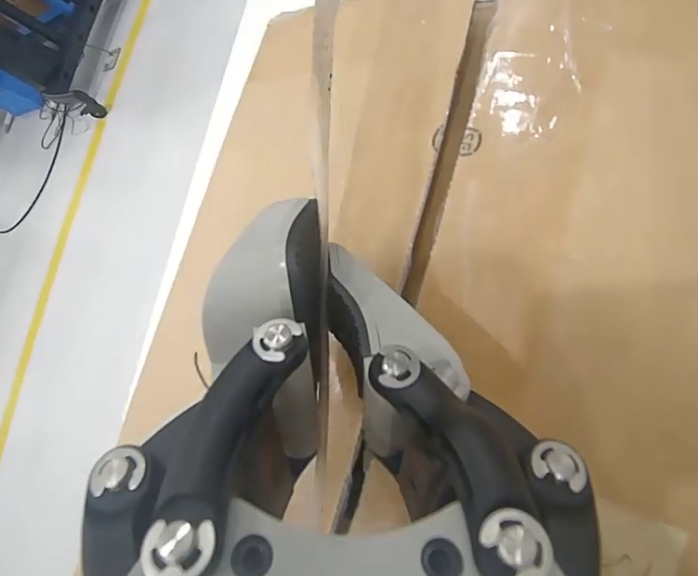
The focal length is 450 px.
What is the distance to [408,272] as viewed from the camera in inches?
5.36

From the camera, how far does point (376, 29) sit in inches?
6.60

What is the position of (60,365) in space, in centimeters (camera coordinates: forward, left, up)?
(173.9, 112.5, -30.4)

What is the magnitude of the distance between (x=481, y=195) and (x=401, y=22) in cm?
8.3

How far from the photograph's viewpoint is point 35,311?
1953mm

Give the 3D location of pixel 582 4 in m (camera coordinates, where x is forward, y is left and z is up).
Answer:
(0.129, -0.074, 0.089)

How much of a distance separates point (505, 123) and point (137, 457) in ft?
0.418

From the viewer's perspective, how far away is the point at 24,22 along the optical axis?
6.452ft

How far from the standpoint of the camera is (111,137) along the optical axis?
1.938 m

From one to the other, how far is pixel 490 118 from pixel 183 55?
79.94 inches

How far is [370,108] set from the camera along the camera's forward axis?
0.158 m

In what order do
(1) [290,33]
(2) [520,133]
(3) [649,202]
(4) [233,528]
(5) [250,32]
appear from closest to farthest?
(4) [233,528] → (3) [649,202] → (2) [520,133] → (1) [290,33] → (5) [250,32]

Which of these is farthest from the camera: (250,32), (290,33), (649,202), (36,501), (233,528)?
(36,501)

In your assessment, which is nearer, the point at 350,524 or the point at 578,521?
the point at 578,521

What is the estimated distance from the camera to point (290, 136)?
180 mm

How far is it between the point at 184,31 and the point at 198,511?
2214 mm

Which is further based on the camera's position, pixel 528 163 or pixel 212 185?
pixel 212 185

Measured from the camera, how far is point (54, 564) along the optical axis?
1488 millimetres

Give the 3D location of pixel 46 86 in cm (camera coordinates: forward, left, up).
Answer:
(206.3, 150.4, 98.9)

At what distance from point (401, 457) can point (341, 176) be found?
100 mm

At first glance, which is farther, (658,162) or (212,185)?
(212,185)

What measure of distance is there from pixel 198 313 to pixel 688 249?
0.165 m

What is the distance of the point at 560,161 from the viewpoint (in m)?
0.121
